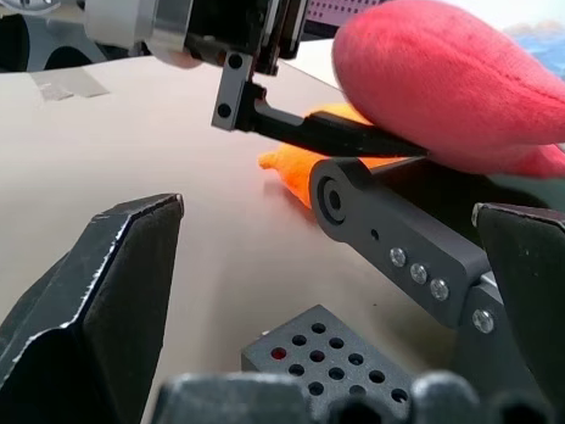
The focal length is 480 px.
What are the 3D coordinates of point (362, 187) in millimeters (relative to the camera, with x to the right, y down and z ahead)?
(33, -10, 198)

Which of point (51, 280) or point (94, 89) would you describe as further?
point (94, 89)

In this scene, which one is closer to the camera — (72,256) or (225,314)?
(72,256)

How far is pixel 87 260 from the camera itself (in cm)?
6.7

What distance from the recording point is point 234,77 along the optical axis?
18.3 cm

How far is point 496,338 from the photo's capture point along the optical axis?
151 mm

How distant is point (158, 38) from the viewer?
6.50 inches

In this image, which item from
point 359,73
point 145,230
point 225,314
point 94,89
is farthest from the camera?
point 94,89

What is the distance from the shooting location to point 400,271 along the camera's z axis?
0.188 meters

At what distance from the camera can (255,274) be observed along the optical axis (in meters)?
0.263

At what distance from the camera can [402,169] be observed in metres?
0.221

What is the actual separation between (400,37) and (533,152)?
0.075 m

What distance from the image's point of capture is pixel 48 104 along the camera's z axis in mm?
469

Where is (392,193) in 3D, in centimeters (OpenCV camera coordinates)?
(4.5, -0.8, 19.4)

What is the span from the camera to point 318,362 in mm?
182

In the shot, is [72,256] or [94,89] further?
[94,89]

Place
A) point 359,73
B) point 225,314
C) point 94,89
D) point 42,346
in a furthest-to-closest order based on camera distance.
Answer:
point 94,89, point 225,314, point 359,73, point 42,346

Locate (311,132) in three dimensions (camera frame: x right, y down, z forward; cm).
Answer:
(1.2, -3.4, 20.3)

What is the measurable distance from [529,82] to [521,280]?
0.107m

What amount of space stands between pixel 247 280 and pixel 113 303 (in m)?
0.195

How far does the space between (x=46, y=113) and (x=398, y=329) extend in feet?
1.252

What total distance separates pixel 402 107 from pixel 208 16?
8.1 centimetres
